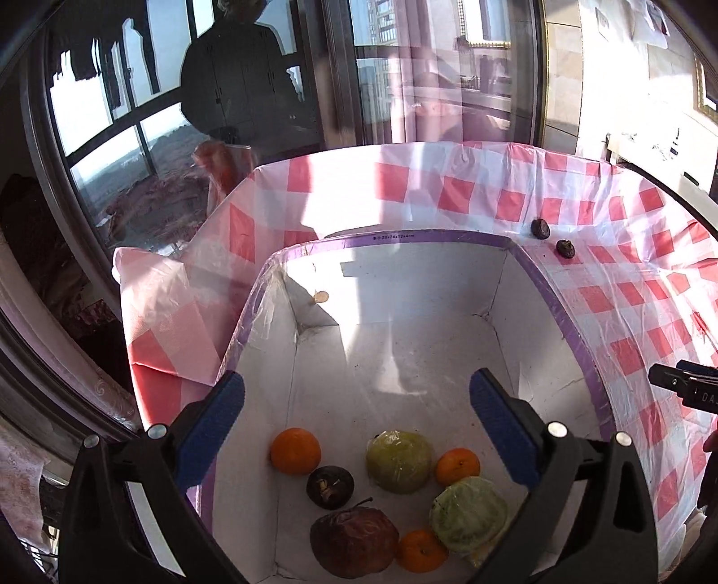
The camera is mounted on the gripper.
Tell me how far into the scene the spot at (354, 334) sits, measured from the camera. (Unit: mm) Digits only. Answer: 327
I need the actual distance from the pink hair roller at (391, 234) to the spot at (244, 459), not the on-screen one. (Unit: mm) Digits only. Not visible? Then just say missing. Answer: missing
